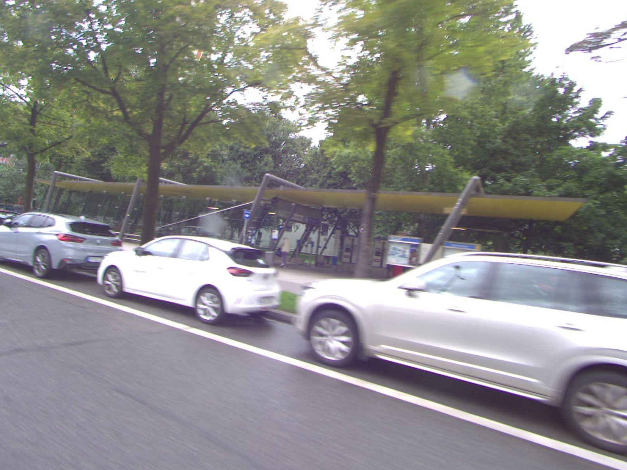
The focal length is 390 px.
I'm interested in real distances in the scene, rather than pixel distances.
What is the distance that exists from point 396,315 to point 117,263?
18.9 ft

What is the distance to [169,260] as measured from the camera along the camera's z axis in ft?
23.5

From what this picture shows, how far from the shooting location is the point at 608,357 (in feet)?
12.5

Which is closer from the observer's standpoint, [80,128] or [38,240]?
[38,240]

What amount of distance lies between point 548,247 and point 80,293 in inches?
741

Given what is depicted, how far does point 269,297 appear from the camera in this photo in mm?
7207

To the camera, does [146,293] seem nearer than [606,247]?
Yes

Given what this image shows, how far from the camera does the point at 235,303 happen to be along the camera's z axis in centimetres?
648

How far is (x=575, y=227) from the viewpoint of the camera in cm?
2034

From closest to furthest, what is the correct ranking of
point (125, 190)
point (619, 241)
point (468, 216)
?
point (619, 241)
point (468, 216)
point (125, 190)

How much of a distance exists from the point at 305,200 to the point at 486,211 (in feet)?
28.0

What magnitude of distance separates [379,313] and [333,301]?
0.63 m

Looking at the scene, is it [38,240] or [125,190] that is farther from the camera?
[125,190]

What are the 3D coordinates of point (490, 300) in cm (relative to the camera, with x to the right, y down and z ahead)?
(199, 71, 446)

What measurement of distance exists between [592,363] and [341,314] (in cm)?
270

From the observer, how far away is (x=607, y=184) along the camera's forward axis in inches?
720

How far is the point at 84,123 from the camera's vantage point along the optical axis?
13.3m

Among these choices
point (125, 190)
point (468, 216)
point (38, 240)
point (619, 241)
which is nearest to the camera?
point (38, 240)

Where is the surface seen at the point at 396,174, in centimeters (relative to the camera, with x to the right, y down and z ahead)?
(464, -330, 2214)

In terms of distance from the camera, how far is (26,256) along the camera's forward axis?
9.08m

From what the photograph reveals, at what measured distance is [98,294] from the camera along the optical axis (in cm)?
785

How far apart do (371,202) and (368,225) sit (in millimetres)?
462

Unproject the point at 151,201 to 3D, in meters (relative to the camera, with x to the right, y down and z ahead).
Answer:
(-4.92, -0.99, 11.52)
